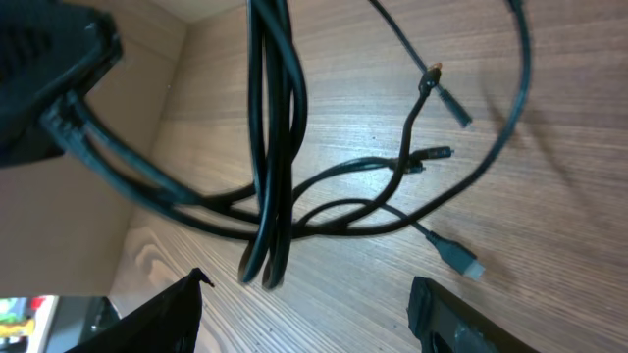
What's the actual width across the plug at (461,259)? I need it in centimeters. Close to 2.2 centimeters.
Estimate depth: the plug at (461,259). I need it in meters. Looks like 0.288 meters.
